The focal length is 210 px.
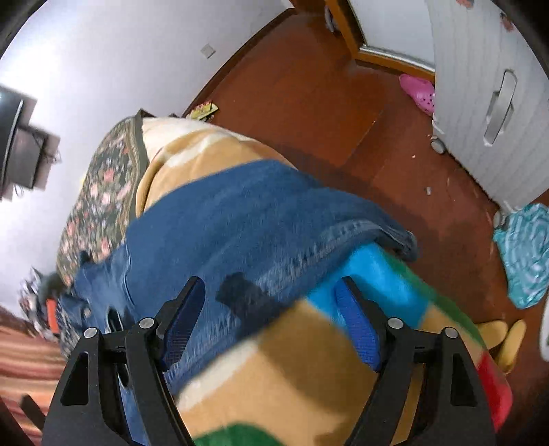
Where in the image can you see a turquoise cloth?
[525,250]

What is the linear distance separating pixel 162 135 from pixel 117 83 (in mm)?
1129

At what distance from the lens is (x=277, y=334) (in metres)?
0.104

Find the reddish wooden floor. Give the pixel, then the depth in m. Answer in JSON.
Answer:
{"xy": [308, 85], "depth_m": 0.818}

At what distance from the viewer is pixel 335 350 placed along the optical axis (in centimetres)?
9.1

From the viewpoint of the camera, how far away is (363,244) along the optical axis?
0.383 ft

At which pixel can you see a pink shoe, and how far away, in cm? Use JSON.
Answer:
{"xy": [416, 91], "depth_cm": 48.1}

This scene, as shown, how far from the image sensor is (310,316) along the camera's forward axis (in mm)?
104

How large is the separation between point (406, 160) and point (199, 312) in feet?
2.210

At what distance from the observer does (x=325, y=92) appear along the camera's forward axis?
29.76 inches

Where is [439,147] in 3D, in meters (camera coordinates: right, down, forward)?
(0.507, -0.235, 0.440)

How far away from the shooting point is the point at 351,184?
0.613 m

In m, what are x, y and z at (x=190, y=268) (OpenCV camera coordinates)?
(-0.056, 0.030, 0.144)

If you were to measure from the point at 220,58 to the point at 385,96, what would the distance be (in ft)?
4.108

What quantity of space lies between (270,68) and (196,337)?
4.473 feet

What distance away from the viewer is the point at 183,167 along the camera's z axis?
204mm

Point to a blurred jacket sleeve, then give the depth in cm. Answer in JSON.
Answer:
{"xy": [257, 223], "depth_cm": 14.1}

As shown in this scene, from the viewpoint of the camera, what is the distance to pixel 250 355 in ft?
0.339

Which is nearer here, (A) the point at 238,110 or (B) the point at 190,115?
(A) the point at 238,110

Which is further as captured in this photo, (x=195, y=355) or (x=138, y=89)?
(x=138, y=89)
